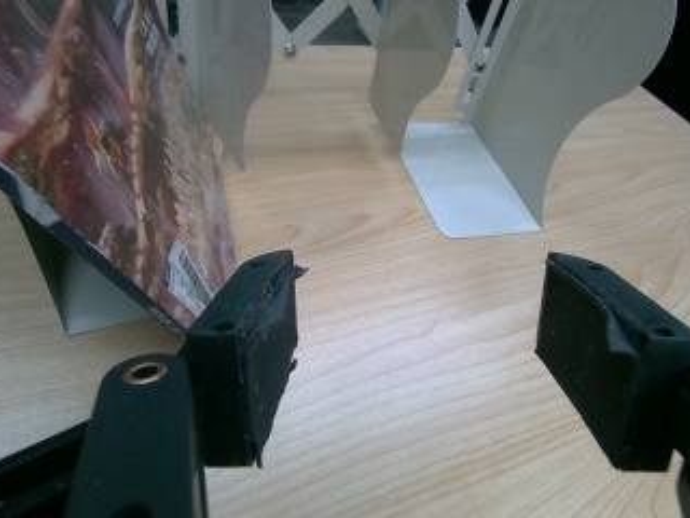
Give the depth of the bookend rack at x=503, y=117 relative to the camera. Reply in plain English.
The camera is 14.7 inches from the bookend rack at x=503, y=117.
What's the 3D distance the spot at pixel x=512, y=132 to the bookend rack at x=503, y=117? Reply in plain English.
Best guess: 0.7 inches.
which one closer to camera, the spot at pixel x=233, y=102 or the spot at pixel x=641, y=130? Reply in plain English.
Pretty sure it's the spot at pixel x=233, y=102.
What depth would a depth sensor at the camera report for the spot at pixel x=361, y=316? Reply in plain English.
Approximately 10.4 inches.
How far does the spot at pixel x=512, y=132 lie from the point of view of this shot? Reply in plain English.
Close to 14.4 inches.
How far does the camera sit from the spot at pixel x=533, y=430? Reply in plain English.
Close to 9.3 inches.
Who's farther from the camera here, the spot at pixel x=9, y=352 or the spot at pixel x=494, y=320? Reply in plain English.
The spot at pixel x=494, y=320 is deeper.
